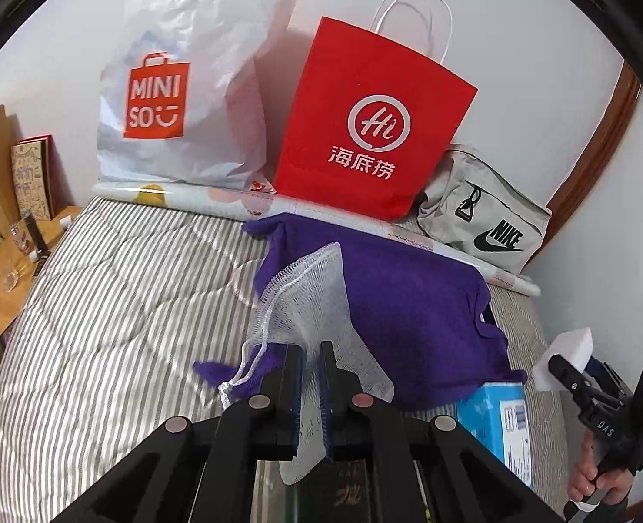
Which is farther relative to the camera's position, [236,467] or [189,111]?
[189,111]

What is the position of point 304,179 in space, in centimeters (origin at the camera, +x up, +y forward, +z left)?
(12.3, 38.6, 2.4)

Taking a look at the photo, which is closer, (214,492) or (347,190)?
(214,492)

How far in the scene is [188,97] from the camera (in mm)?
219

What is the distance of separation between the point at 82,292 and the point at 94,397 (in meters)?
0.118

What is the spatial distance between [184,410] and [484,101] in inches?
25.54

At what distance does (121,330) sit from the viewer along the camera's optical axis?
0.199 metres

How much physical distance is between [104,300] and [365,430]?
27.9 centimetres

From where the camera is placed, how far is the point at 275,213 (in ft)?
1.064

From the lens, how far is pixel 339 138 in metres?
0.336

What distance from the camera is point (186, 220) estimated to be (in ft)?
1.027

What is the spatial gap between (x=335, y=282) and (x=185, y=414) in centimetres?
17.1

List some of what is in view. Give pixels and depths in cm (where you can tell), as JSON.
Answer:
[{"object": "white Miniso plastic bag", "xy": [172, 87], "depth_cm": 20.7}, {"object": "red paper bag", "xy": [368, 122], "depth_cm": 31.7}, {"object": "white mesh drawstring pouch", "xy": [312, 300]}, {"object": "purple towel", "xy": [416, 322], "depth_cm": 32.3}]

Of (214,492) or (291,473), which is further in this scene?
(291,473)

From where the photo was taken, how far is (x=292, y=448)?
5.8 centimetres

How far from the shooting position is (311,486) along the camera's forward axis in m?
0.124

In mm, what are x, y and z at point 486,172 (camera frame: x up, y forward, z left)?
(160, 384, -288)

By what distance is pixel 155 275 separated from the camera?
0.250 m
